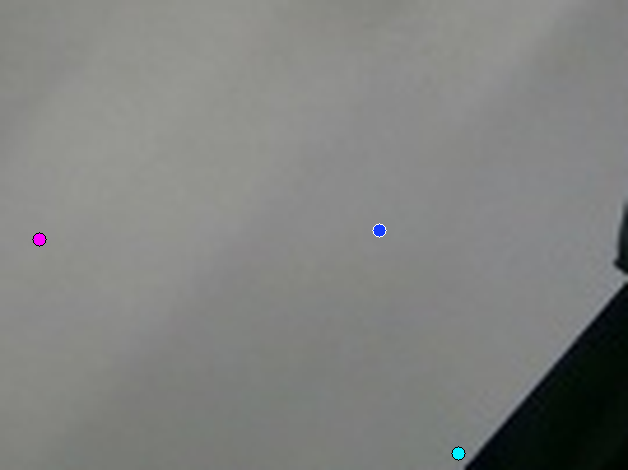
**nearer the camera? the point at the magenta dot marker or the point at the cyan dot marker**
point at the magenta dot marker

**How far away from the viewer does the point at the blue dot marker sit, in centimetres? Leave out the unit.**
21.6

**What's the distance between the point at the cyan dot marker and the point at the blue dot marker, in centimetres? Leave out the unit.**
5.5

